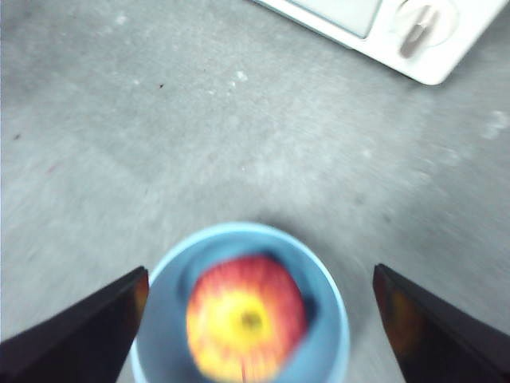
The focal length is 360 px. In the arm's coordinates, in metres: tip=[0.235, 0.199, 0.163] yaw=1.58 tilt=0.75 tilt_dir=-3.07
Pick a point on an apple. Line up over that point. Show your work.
Apple: pixel (245, 322)
Spot straight below the gripper: (269, 297)
Offset right in the image ≈ -0.013 m
Offset up in the image ≈ -0.013 m
Image right, in the arm's axes = (cos(yaw), sin(yaw)) = (cos(1.58), sin(1.58)) = (-0.009, 1.000)
Image up, in the arm's axes = (-sin(yaw), cos(yaw)) = (-1.000, -0.009)
Move = offset right × image right + offset up × image up = -0.013 × (-0.009, 1.000) + (-0.013) × (-1.000, -0.009) = (0.013, -0.013) m
Target = tip + move = (0.235, 0.199) + (0.013, -0.013) = (0.248, 0.186) m
Distance to move = √(0.013² + (-0.013)²) = 0.018 m
Lined up before the move (within 0.02 m)? 0.018 < 0.02, so yes
